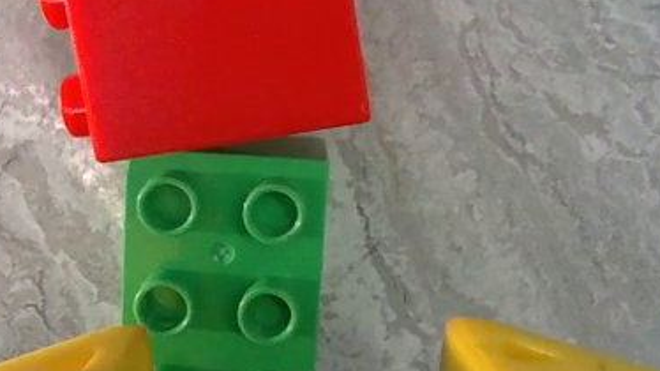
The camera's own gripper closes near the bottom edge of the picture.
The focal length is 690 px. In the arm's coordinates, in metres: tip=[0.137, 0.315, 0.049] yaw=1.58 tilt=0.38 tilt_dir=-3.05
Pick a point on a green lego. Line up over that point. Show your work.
Green lego: at (226, 297)
Going straight down, the gripper lands at: (300, 311)
Offset right in the picture ≈ -0.011 m
Offset up in the picture ≈ 0.002 m
Picture right, in the arm's axes = (cos(yaw), sin(yaw)) = (cos(1.58), sin(1.58)) = (-0.009, 1.000)
Picture up, in the arm's axes = (-sin(yaw), cos(yaw)) = (-1.000, -0.009)
Move = offset right × picture right + offset up × picture up = -0.011 × (-0.009, 1.000) + 0.002 × (-1.000, -0.009) = (-0.002, -0.011) m
New position = tip + move = (0.137, 0.315) + (-0.002, -0.011) = (0.135, 0.304) m
Length of the move = √((-0.002)² + (-0.011)²) = 0.011 m
Lined up before the move (within 0.02 m)? 0.011 < 0.02, so yes
